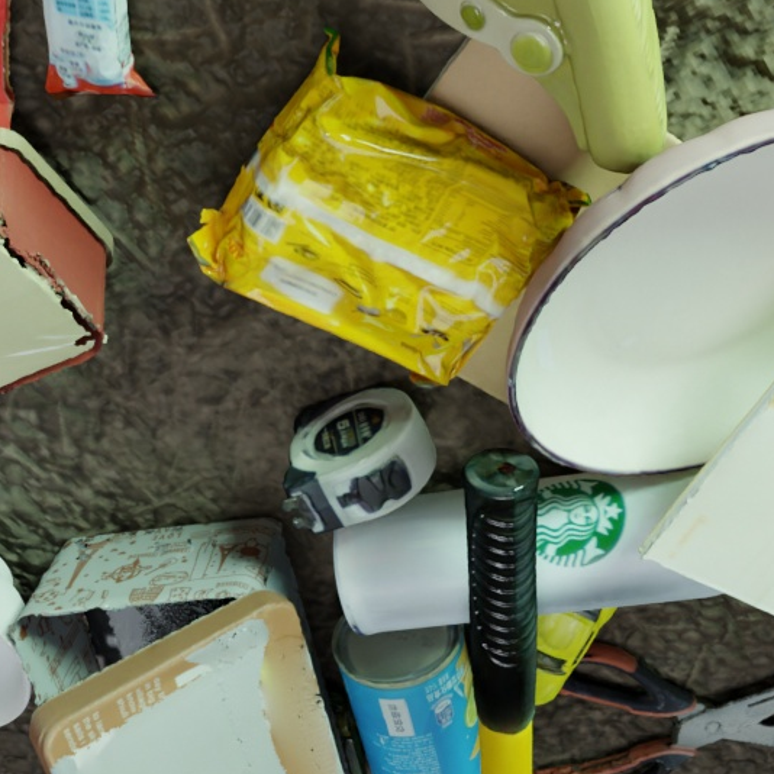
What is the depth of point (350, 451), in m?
0.594
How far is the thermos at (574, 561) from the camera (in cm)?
62.4
